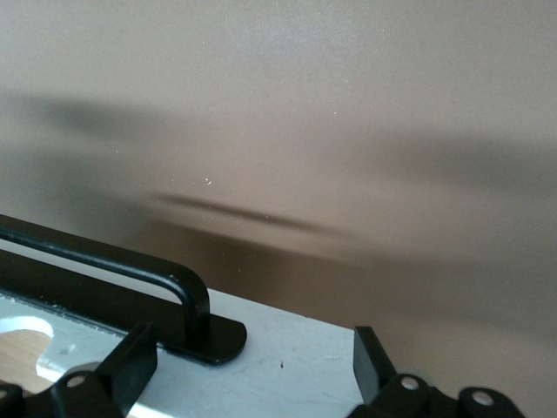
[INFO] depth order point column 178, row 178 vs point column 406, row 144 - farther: point column 178, row 178
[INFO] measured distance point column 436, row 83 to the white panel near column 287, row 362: 198 mm
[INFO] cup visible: no
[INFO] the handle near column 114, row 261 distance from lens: 148 mm
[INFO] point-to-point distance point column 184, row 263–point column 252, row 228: 90 mm
